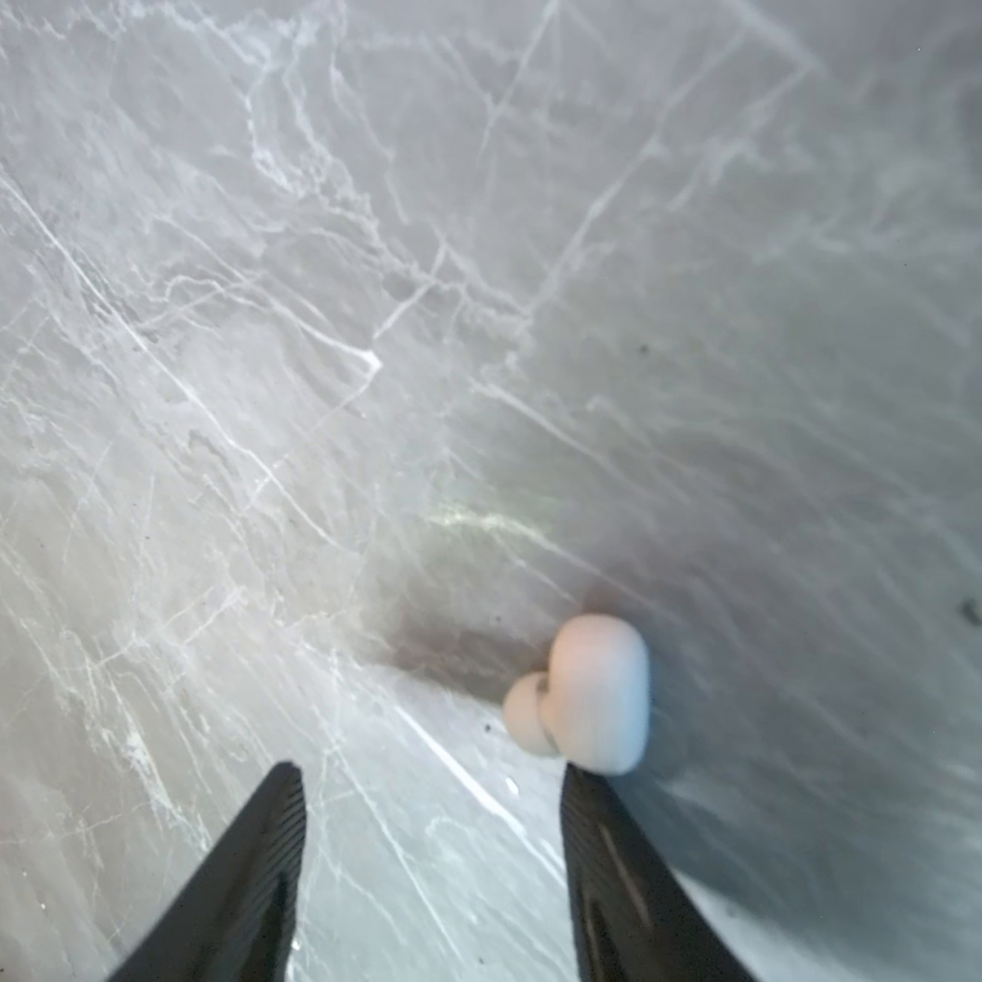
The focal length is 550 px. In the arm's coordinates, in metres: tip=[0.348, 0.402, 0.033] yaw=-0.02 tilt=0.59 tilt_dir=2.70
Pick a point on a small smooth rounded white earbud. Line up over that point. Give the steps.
Small smooth rounded white earbud: at (578, 710)
Spot straight below the gripper: (467, 735)
Gap right in the image: about 0.023 m
Gap up in the image: about 0.020 m
Image right, in the arm's axes = (cos(yaw), sin(yaw)) = (cos(-0.02), sin(-0.02)) = (1.000, -0.020)
Image up, in the arm's axes = (-sin(yaw), cos(yaw)) = (0.020, 1.000)
Move = gap right * image right + gap up * image up = 0.023 * (1.000, -0.020) + 0.020 * (0.020, 1.000) = (0.023, 0.020) m
Target = tip + move = (0.348, 0.402) + (0.023, 0.020) = (0.371, 0.422) m
Distance to move = sqrt(0.023^2 + 0.020^2) = 0.030 m
Lined up before the move (within 0.02 m)? 0.030 >= 0.02, so no
